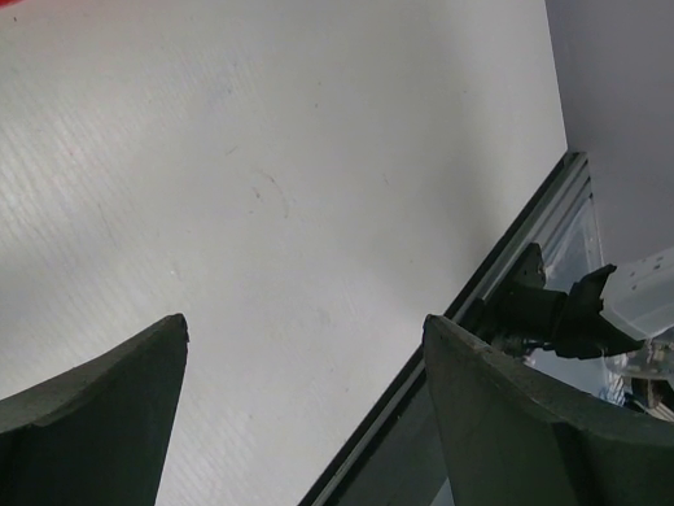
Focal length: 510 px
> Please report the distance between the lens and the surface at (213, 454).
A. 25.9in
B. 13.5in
B. 13.5in
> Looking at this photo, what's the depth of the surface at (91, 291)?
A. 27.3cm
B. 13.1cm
A. 27.3cm
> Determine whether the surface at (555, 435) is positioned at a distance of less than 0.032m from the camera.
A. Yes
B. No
B. No
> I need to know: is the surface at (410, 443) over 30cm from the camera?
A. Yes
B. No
A. Yes
